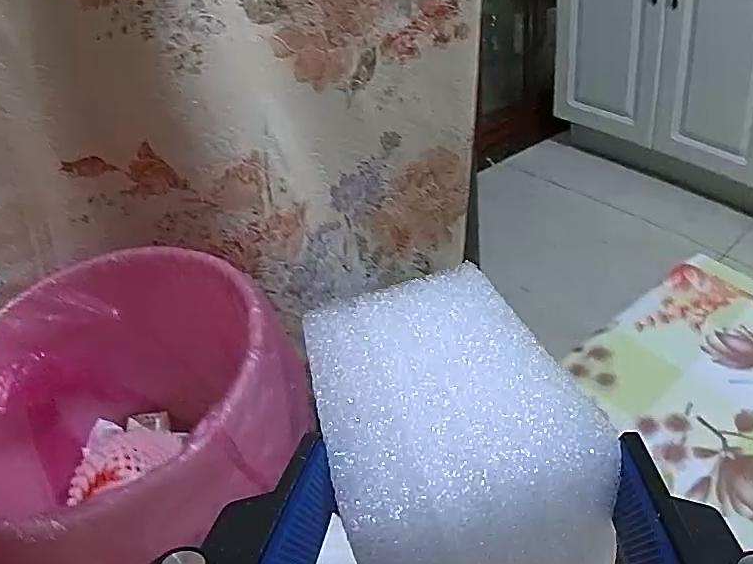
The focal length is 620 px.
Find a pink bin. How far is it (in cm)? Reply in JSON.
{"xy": [124, 334], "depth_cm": 42.3}
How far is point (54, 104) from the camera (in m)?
0.337
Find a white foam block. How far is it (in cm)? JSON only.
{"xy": [474, 465], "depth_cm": 10.5}
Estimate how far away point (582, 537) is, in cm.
11.3
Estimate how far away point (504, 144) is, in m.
2.040
